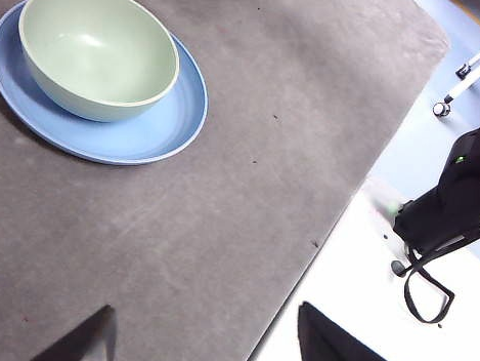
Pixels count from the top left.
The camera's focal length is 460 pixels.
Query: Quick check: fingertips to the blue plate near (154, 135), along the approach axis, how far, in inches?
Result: 13.4 inches.
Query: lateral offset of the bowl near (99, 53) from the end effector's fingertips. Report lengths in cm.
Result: Left by 11.0 centimetres.
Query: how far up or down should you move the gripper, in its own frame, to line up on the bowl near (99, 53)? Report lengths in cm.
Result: Up by 5.0 centimetres.
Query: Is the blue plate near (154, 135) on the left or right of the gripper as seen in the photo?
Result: Left.
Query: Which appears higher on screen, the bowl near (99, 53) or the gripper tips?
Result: The bowl near (99, 53).
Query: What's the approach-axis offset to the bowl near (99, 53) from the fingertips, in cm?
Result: 38.7 centimetres.
